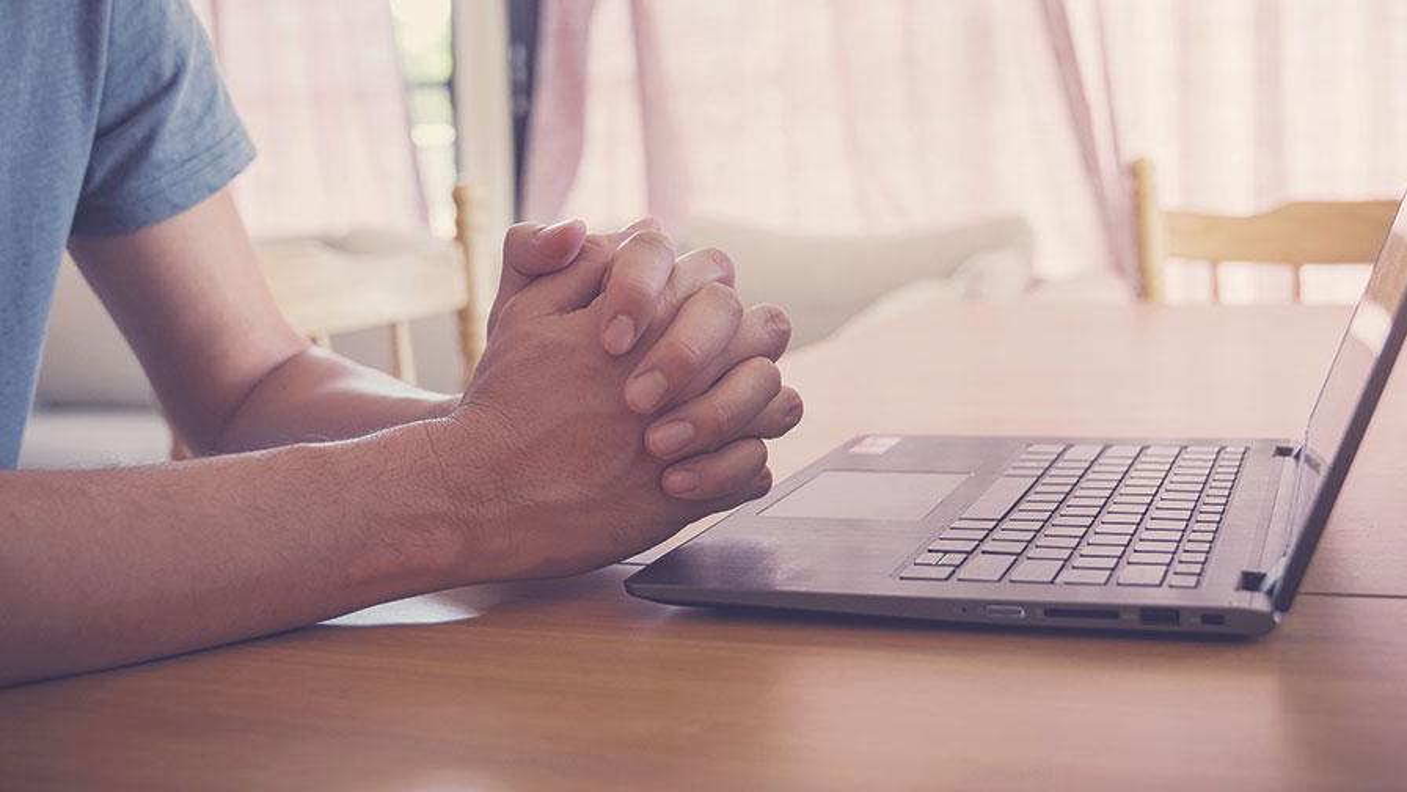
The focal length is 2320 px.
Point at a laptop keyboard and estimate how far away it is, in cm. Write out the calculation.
Location: (1092, 519)
Edge pixels: (900, 575), (1230, 494)
Apparent size = √((1230 - 900)² + (575 - 494)²) = 340 px
Real size ≈ 13.5 cm
Distance from the camera = focal length × real size / apparent size = 2320 × 13.5 / 340 = 92.1 cm
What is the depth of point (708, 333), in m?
0.915
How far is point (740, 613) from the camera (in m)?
0.855
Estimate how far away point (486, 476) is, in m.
0.885
